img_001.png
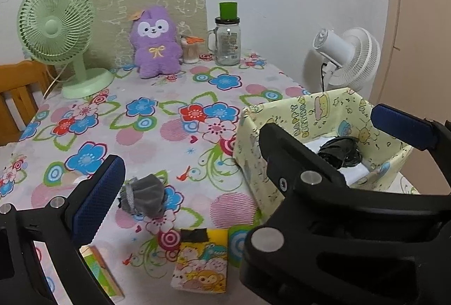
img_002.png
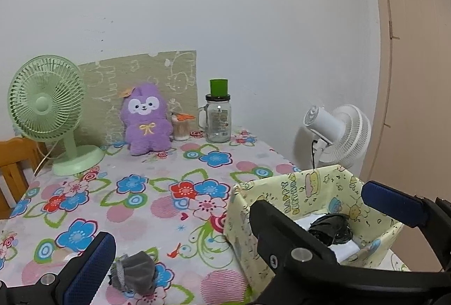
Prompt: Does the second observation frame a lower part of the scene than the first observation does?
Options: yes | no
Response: no

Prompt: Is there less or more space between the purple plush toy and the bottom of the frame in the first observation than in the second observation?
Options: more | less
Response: more

